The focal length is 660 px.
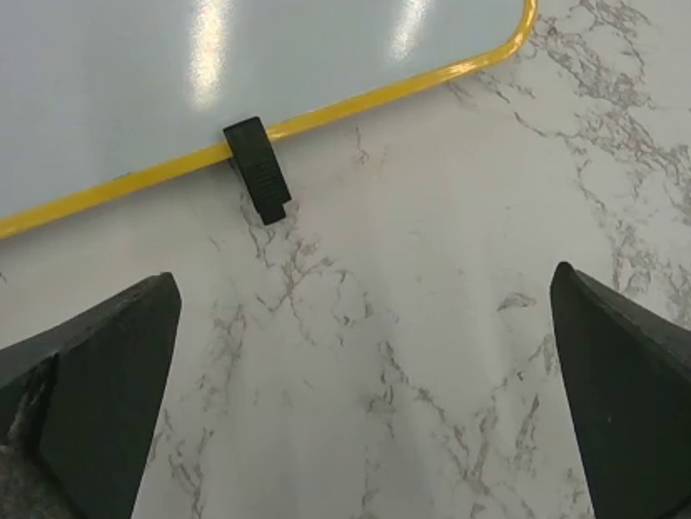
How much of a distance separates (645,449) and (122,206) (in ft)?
0.654

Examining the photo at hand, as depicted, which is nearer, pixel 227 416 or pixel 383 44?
pixel 227 416

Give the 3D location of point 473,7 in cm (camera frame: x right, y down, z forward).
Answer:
(4.9, -9.7, 24.3)

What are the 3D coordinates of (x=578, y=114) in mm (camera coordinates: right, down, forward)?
(101, -63, 276)

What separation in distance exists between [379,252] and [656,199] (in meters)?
0.117

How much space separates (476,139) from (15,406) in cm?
21.5

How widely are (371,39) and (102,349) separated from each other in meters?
0.162

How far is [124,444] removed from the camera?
4.77 inches

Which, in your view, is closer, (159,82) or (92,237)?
(159,82)

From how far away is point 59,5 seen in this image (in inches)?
8.07

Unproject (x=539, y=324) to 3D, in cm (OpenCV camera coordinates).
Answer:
(6.9, 2.3, 23.3)

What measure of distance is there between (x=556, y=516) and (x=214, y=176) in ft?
0.549

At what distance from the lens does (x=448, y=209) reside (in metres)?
0.252

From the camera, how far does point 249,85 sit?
0.734 ft

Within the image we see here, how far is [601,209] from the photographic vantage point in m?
0.256

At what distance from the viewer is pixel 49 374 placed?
96 mm

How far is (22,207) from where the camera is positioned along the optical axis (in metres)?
0.210

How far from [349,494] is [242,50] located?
14.9cm

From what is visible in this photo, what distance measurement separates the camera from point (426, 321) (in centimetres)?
23.1

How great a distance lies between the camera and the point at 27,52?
0.670ft
